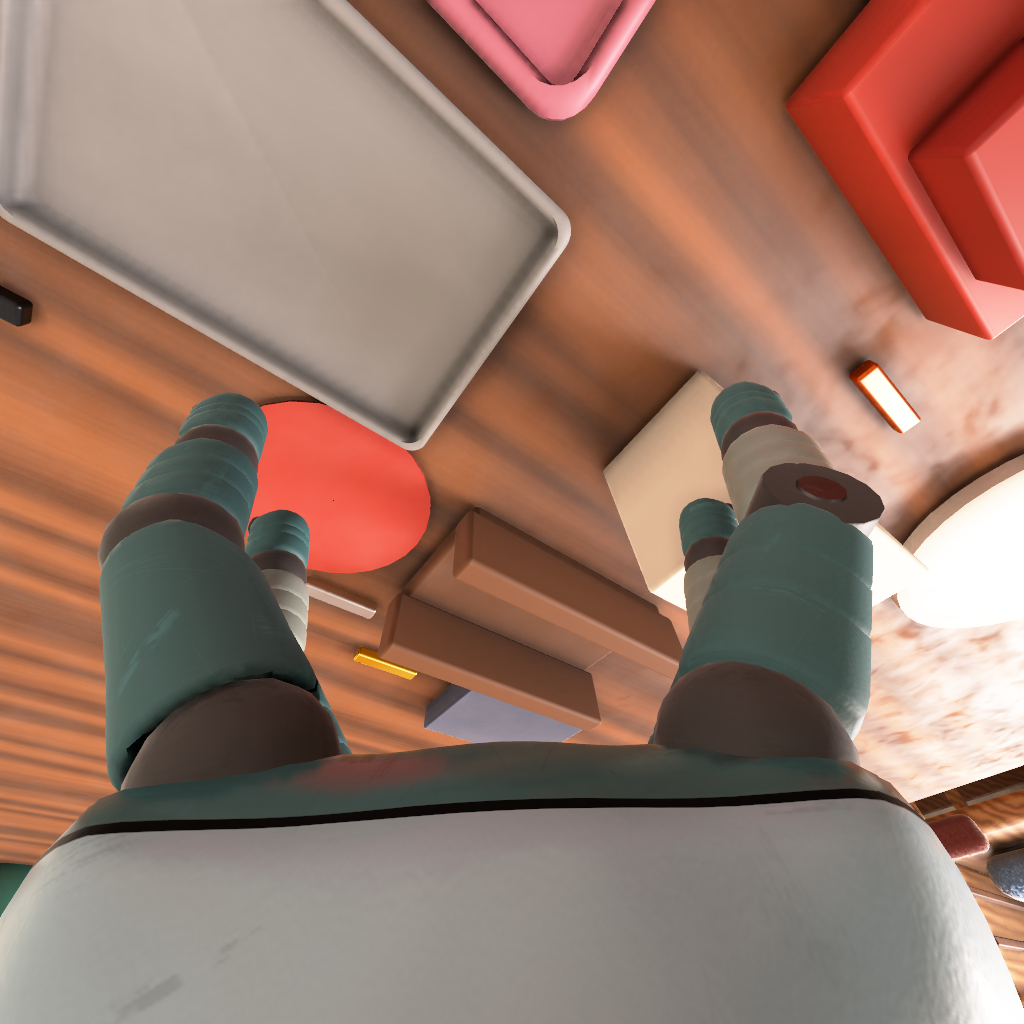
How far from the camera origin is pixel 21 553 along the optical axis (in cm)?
26.2

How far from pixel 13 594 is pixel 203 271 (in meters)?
0.270

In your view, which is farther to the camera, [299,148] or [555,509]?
[555,509]

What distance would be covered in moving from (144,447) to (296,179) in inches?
6.09

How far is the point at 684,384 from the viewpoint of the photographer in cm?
21.7

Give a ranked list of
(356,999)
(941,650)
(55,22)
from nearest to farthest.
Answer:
(356,999), (55,22), (941,650)

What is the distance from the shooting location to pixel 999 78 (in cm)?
12.3

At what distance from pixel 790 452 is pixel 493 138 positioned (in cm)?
15.4

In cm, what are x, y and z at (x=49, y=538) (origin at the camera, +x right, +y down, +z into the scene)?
(-26.9, 1.5, 25.7)

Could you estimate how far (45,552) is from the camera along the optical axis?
10.35 inches

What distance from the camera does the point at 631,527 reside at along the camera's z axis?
201 mm

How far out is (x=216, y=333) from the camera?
17.9 centimetres

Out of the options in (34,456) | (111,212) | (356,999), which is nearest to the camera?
(356,999)

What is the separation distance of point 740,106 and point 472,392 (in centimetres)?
14.3

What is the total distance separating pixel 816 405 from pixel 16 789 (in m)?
0.779

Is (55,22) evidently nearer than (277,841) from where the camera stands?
No

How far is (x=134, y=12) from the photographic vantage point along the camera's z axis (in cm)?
13.2

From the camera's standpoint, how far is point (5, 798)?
463 millimetres

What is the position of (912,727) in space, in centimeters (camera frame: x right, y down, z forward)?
(41.6, 22.4, 45.8)

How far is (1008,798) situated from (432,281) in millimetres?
2550

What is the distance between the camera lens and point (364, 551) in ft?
0.881

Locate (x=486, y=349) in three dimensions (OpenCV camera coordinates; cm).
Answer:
(-1.1, -6.9, 18.7)

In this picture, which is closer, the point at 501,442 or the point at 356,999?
the point at 356,999
